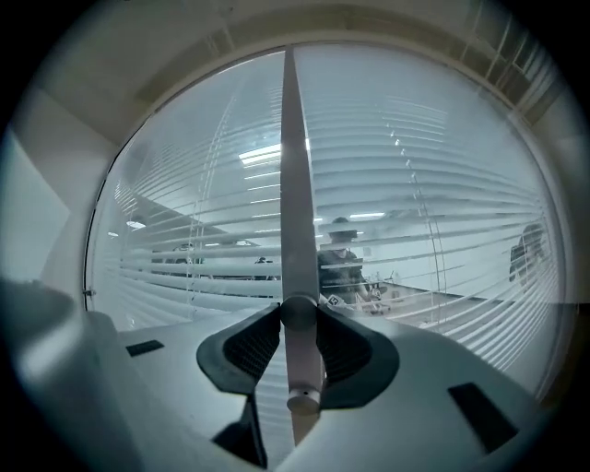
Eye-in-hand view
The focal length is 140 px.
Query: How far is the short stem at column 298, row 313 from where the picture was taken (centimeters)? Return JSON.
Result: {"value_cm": 10.6}
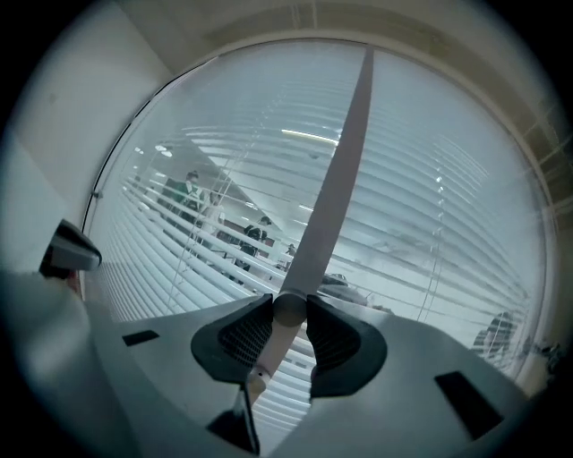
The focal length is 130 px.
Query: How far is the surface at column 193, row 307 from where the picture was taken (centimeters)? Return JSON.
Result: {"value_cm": 15.0}
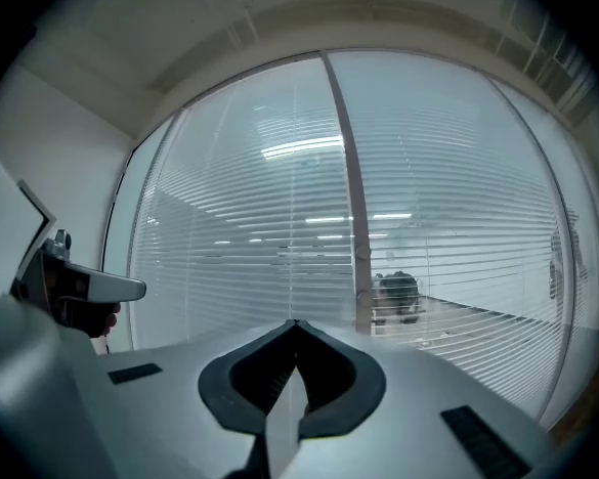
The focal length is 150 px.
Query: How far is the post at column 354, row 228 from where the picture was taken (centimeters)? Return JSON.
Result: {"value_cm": 34.5}
